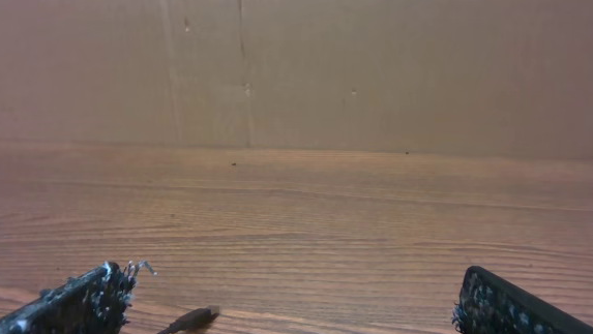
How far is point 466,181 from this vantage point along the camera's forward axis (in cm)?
51.4

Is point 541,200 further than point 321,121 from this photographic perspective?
No

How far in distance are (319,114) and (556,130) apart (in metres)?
0.410

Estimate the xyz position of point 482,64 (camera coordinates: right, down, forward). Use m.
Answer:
(0.306, -0.168, 0.541)

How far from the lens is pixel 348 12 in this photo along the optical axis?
0.537 metres

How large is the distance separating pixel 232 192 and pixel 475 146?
435mm

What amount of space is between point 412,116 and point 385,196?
19.0cm

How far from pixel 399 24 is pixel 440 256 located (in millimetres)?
369

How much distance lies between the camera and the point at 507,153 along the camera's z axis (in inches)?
23.41

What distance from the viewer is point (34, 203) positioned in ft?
1.618

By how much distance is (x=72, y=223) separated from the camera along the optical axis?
1.459 feet

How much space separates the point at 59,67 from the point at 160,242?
475 millimetres

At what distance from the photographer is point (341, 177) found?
53.9 cm

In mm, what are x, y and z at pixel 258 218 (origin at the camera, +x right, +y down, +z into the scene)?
(-50, 67, 442)

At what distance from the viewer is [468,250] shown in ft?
1.233

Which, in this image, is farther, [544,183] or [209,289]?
[544,183]

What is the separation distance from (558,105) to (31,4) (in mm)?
940

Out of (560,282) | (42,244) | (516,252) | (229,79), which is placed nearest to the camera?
(560,282)

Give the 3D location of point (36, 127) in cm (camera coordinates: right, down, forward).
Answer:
(-55.1, -8.4, 70.9)

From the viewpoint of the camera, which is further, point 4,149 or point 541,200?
point 4,149

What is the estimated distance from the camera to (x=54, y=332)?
0.067m

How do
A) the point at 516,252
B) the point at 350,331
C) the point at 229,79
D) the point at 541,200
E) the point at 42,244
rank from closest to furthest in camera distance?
the point at 350,331 → the point at 516,252 → the point at 42,244 → the point at 541,200 → the point at 229,79

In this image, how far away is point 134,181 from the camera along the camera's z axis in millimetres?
544
